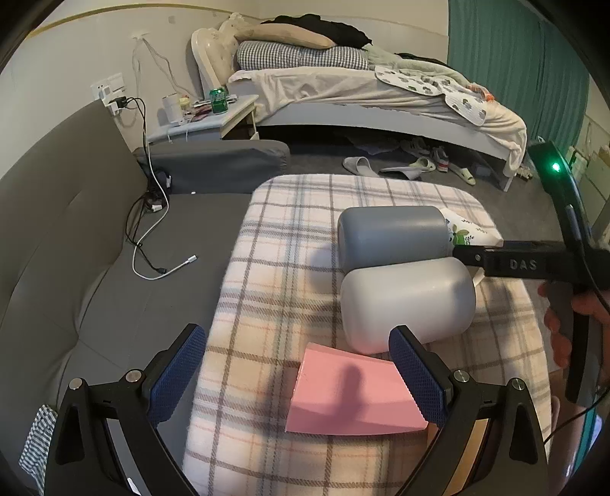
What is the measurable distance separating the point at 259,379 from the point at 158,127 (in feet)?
3.788

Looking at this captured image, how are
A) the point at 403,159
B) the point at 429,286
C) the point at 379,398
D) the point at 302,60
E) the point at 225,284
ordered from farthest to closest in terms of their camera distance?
the point at 403,159, the point at 302,60, the point at 225,284, the point at 429,286, the point at 379,398

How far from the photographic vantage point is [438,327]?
0.145 meters

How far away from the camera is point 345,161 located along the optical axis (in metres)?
1.298

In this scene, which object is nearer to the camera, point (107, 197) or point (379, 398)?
point (379, 398)

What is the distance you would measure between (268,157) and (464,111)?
3.983ft

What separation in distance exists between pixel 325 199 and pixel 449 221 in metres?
0.173

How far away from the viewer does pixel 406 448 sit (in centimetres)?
13.0

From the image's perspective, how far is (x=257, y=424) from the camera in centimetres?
15.5

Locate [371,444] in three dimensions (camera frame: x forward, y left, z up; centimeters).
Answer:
(13.8, -6.0, -14.6)

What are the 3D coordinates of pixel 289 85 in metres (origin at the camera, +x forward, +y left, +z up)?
(1.033, 0.038, 0.969)

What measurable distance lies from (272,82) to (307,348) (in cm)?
138.0

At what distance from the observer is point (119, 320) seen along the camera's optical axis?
42.7cm

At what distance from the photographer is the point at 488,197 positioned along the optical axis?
1122 millimetres

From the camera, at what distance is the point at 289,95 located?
1075mm

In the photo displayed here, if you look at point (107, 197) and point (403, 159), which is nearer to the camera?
point (107, 197)

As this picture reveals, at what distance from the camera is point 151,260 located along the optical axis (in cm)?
53.4

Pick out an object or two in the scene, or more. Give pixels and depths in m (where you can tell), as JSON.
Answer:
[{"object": "plain white cup", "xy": [404, 301], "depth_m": 0.147}, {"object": "leaf cup", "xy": [469, 233], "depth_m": 0.190}, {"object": "grey cup", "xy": [393, 237], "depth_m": 0.188}, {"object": "nightstand", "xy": [206, 118], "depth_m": 0.776}, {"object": "grey sofa", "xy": [76, 248]}, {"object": "pink block", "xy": [351, 397], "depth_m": 0.119}]
